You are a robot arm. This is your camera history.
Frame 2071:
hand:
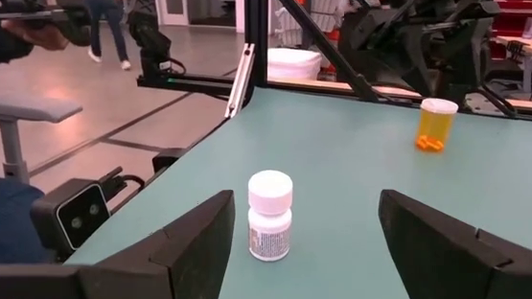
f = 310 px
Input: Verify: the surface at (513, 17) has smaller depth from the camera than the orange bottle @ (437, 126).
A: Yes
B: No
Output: B
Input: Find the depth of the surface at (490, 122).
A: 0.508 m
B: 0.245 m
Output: A
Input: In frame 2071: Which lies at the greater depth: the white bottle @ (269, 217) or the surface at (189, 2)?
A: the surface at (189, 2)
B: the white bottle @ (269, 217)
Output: A
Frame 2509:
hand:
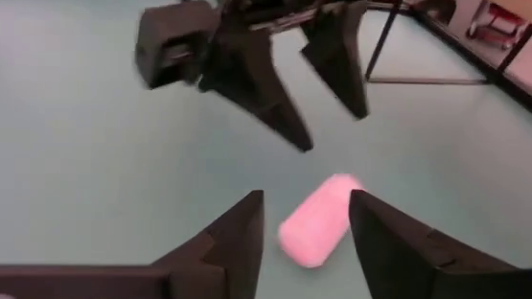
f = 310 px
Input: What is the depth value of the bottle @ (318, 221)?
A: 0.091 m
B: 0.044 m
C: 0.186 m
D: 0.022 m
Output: C
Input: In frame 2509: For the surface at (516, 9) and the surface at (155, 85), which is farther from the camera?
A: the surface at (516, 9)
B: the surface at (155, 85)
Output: A
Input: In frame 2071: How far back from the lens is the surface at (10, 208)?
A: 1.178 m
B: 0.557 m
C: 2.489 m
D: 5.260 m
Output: B
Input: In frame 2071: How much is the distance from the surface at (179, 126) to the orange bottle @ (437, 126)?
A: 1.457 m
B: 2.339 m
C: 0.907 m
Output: B
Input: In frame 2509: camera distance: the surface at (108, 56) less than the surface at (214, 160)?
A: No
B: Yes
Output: A
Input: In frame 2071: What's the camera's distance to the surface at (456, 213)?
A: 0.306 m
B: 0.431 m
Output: A
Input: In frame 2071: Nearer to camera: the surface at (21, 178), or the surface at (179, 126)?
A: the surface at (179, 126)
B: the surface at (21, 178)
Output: B
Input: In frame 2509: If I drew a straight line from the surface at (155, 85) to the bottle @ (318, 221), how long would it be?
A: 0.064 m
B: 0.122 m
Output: B
